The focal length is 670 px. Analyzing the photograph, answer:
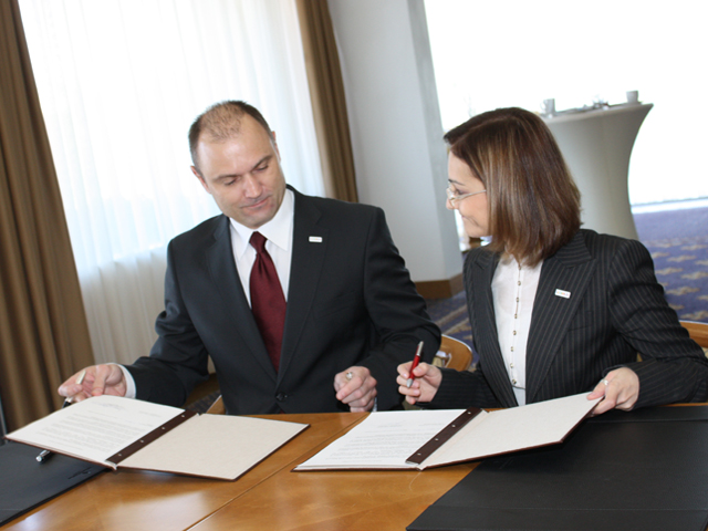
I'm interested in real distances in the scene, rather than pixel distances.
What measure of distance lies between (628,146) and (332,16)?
2.91 meters

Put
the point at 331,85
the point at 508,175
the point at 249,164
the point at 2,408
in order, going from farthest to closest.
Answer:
the point at 331,85, the point at 2,408, the point at 249,164, the point at 508,175

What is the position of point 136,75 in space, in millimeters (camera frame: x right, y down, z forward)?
(-1374, -1199, 4215)

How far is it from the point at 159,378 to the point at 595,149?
4.39 meters

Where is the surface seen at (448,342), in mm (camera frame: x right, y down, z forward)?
(323, 262, 2275)

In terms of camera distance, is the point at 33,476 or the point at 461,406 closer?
the point at 33,476

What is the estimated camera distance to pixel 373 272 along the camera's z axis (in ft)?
6.88

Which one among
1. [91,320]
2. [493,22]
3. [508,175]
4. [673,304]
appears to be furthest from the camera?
[493,22]

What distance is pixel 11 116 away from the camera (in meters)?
3.36

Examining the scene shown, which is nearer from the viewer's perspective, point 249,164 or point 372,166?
point 249,164

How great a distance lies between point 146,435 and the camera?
149 cm

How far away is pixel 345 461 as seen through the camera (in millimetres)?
1232

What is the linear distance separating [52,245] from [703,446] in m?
3.36

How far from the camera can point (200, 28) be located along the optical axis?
4.77 meters

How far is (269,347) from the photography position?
206 cm

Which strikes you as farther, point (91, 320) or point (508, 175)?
point (91, 320)

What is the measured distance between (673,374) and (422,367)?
529mm

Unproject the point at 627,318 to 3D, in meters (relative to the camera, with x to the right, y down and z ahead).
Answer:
(0.64, 0.12, 1.56)

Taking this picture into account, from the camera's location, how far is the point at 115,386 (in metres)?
1.83

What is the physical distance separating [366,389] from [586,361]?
54cm

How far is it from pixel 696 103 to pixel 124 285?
8.32 m

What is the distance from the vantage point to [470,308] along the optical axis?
1.88 metres

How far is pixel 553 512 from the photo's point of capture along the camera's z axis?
2.96 ft
